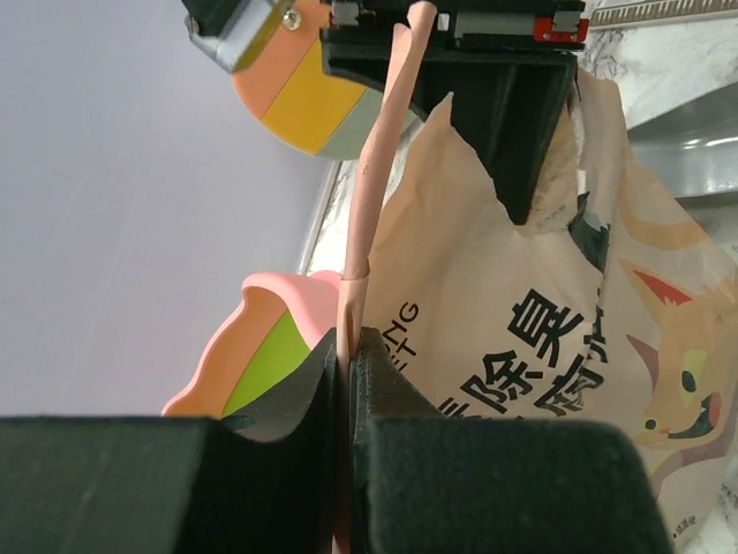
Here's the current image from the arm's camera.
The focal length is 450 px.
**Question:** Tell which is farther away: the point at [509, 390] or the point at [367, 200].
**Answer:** point at [509, 390]

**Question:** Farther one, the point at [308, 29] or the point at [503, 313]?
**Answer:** point at [308, 29]

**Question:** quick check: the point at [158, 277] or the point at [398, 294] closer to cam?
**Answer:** point at [398, 294]

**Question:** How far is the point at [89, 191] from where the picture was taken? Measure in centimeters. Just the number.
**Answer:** 52.5

